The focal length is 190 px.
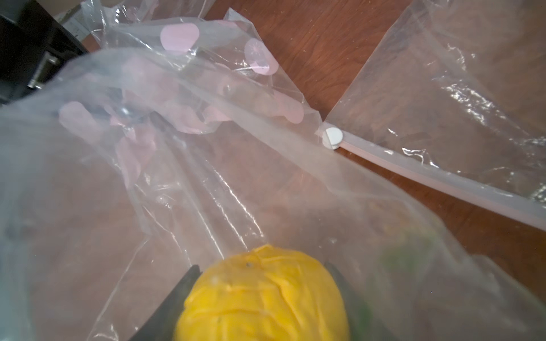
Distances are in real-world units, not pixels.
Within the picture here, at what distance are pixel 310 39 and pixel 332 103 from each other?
0.080 metres

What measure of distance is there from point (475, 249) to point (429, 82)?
0.114 metres

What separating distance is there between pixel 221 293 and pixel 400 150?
0.147 m

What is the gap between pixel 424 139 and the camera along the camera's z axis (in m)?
0.139

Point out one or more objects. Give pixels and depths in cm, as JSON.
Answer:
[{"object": "yellow pear", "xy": [262, 298], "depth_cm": 6.0}]

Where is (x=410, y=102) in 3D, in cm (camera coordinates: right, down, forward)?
(11.5, -4.8, 15.0)

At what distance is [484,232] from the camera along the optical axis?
116 mm

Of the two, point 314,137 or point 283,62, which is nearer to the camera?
point 314,137

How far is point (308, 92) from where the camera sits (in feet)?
0.594

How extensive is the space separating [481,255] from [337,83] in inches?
5.85

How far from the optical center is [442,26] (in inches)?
6.29

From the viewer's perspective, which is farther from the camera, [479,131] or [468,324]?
[479,131]

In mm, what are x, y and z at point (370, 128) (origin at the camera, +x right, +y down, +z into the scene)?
(84, -29, 152)

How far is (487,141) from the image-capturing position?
12.9 cm

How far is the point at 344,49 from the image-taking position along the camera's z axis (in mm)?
186

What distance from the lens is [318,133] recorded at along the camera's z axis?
0.534 feet

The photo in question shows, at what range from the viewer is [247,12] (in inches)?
9.58

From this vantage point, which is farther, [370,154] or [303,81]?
[303,81]
